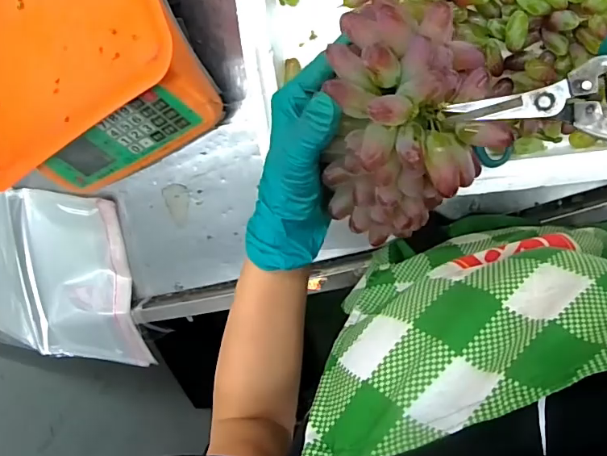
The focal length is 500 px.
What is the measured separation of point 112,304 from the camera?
61.3 centimetres

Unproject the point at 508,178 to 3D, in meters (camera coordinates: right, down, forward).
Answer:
(0.166, -0.039, 0.378)

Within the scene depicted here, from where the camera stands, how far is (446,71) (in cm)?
23.0

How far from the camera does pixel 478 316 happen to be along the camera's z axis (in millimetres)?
198

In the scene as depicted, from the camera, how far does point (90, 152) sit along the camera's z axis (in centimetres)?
48.4

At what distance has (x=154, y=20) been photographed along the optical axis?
0.345 m

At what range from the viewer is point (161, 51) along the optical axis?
353 millimetres

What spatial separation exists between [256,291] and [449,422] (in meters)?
0.195

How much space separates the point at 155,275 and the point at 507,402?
507mm

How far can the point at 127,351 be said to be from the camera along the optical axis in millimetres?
656

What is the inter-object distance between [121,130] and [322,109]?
29.5 centimetres

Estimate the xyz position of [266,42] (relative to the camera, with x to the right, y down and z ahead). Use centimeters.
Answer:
(-3.7, -15.5, 40.2)

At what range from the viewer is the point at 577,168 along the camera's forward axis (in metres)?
0.355

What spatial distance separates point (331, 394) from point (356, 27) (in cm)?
18.0

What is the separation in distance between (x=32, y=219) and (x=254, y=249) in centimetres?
44.3

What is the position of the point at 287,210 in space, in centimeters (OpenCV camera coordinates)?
(-1.0, -1.1, 31.2)

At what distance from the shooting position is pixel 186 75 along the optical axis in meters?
0.413

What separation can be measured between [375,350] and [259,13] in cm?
30.2
